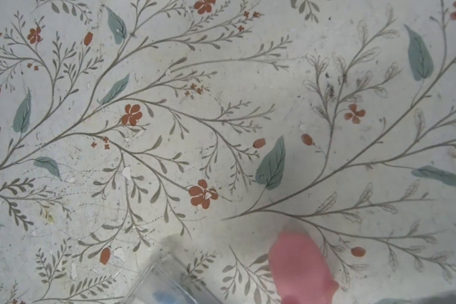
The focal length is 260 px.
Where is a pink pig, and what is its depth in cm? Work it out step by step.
Pixel: (306, 285)
Endpoints: (274, 281), (328, 268)
Size in pixels = sqrt((328 - 274)^2 + (281 - 268)^2) = 56 px
Real size ≈ 3.0 cm
Distance from the camera = focal length * real size / size in pixels = 260 * 3.0 / 56 = 13.9 cm
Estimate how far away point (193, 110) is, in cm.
17.7
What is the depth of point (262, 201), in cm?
16.5
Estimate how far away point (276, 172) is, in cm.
16.6
